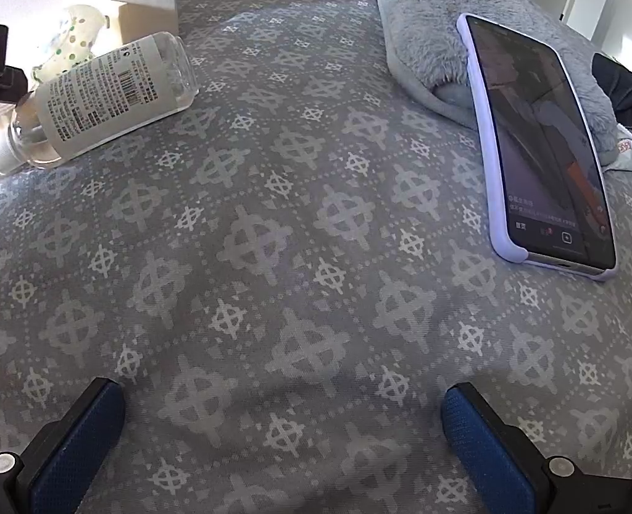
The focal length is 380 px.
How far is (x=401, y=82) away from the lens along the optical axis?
206mm

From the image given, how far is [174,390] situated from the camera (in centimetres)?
11.0

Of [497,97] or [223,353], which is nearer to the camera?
[223,353]

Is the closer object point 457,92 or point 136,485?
point 136,485

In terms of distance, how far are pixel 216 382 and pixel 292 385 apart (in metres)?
0.02

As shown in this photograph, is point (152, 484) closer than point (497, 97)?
Yes

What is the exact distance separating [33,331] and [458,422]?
15.1 centimetres

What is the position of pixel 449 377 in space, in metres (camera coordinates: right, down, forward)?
(0.046, 0.040, 0.121)

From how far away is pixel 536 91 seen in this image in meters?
0.17

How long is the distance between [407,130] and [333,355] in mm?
126

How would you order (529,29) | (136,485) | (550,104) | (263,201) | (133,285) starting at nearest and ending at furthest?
(136,485), (133,285), (263,201), (550,104), (529,29)

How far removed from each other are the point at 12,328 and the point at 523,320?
20.2cm

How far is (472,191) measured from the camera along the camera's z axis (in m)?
0.17

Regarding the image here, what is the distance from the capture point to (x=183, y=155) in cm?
16.4

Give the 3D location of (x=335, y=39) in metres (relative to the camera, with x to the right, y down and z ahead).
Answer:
(0.018, -0.164, 0.256)

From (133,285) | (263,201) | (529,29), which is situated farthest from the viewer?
(529,29)

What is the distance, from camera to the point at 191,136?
0.17 meters

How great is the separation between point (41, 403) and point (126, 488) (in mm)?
44

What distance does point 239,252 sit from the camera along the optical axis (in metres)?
0.14

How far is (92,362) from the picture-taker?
0.11 meters

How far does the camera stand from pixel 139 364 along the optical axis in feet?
0.37

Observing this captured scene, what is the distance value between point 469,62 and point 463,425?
0.18 m

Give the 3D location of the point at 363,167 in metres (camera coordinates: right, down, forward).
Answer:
(0.021, -0.040, 0.167)
